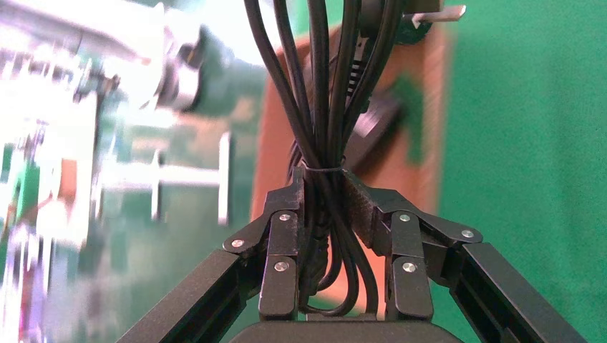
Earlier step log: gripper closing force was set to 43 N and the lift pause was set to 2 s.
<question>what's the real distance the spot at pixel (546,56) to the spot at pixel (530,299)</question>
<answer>Roughly 0.214 metres.</answer>
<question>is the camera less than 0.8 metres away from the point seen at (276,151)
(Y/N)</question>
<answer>Y</answer>
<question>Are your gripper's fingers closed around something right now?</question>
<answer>Yes, around a black cable.</answer>
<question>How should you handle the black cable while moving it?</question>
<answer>Keep a steady grip on the gathered middle of the bundle and move slowly so the loose loops don't snag on anything nearby.</answer>
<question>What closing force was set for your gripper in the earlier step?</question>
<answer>The closing force was set to 43 N.</answer>
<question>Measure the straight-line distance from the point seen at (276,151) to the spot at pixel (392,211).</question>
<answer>It comes to 0.257 metres.</answer>
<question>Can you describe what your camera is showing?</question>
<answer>Your black gripper is holding a bundle of black cable in the middle of the view. Behind it is a blurry orange-brown area with dark items on it, next to a plain green surface on the right. The left side is out of focus, with a pale T-shaped piece and a clutter of other objects.</answer>
